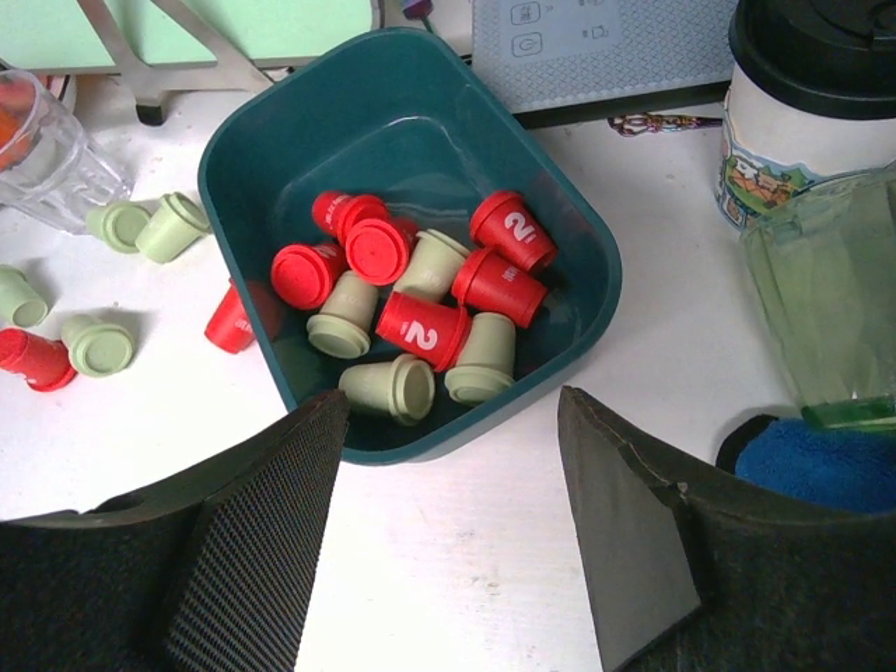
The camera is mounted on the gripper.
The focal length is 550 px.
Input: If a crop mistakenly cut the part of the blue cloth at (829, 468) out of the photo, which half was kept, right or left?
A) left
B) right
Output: A) left
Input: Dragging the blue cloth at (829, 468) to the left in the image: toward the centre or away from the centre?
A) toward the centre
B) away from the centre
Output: A) toward the centre
